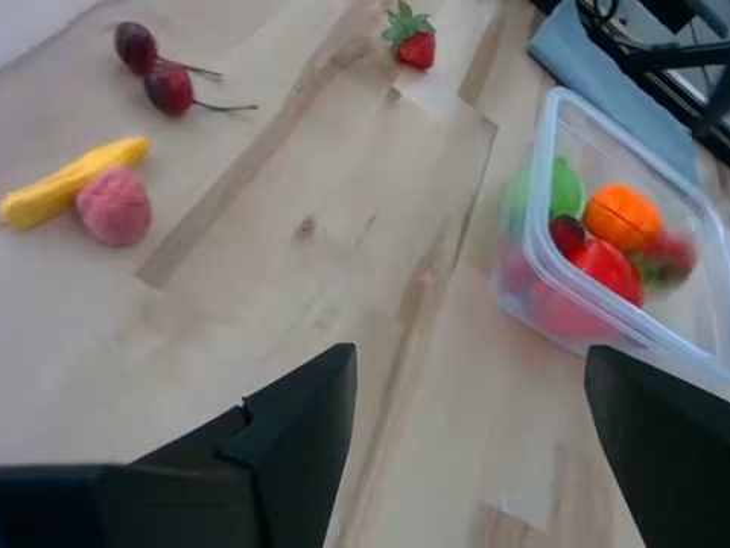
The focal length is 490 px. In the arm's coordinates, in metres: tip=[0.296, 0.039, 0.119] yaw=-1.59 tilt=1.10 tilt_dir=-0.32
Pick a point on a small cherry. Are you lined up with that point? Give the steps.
Small cherry: pixel (136, 43)
Where the gripper would land if it went straight down: (302, 493)
Error right in the image ≈ -0.122 m
Error up in the image ≈ 0.181 m
Image right, in the arm's axes = (cos(yaw), sin(yaw)) = (cos(-1.59), sin(-1.59)) = (-0.019, -1.000)
Image up, in the arm's axes = (-sin(yaw), cos(yaw)) = (1.000, -0.019)
Move = error right * image right + error up * image up = -0.122 * (-0.019, -1.000) + 0.181 * (1.000, -0.019) = (0.183, 0.119) m
Goal = tip + move = (0.296, 0.039) + (0.183, 0.119) = (0.479, 0.158) m
Length of the move = sqrt(0.183^2 + 0.119^2) = 0.218 m
Lined up (within 0.02 m)? 0.218 >= 0.02, so no
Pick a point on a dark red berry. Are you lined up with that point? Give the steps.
Dark red berry: pixel (568, 233)
Where the gripper would land if it went straight down: (302, 493)
Error right in the image ≈ 0.110 m
Error up in the image ≈ 0.139 m
Image right, in the arm's axes = (cos(yaw), sin(yaw)) = (cos(-1.59), sin(-1.59)) = (-0.019, -1.000)
Image up, in the arm's axes = (-sin(yaw), cos(yaw)) = (1.000, -0.019)
Move = error right * image right + error up * image up = 0.110 * (-0.019, -1.000) + 0.139 * (1.000, -0.019) = (0.137, -0.113) m
Goal = tip + move = (0.296, 0.039) + (0.137, -0.113) = (0.433, -0.074) m
Length of the move = sqrt(0.137^2 + (-0.113)^2) = 0.178 m
Lined up (within 0.02 m)? 0.178 >= 0.02, so no
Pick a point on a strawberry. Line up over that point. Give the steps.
Strawberry: pixel (409, 32)
Where the gripper would land if it went straight down: (302, 493)
Error right in the image ≈ 0.013 m
Error up in the image ≈ 0.302 m
Image right, in the arm's axes = (cos(yaw), sin(yaw)) = (cos(-1.59), sin(-1.59)) = (-0.019, -1.000)
Image up, in the arm's axes = (-sin(yaw), cos(yaw)) = (1.000, -0.019)
Move = error right * image right + error up * image up = 0.013 * (-0.019, -1.000) + 0.302 * (1.000, -0.019) = (0.302, -0.019) m
Goal = tip + move = (0.296, 0.039) + (0.302, -0.019) = (0.598, 0.020) m
Length of the move = sqrt(0.302^2 + (-0.019)^2) = 0.303 m
Lined up before the move (within 0.02 m)? 0.303 >= 0.02, so no
